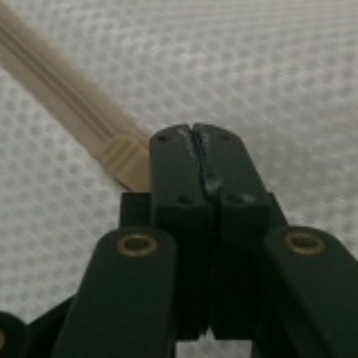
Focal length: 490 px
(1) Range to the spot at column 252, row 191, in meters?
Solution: 0.080
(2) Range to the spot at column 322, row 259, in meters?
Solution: 0.070
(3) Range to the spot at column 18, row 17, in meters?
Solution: 0.143
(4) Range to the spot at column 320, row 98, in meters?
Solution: 0.106
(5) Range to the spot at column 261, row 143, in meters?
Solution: 0.106
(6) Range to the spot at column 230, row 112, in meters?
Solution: 0.111
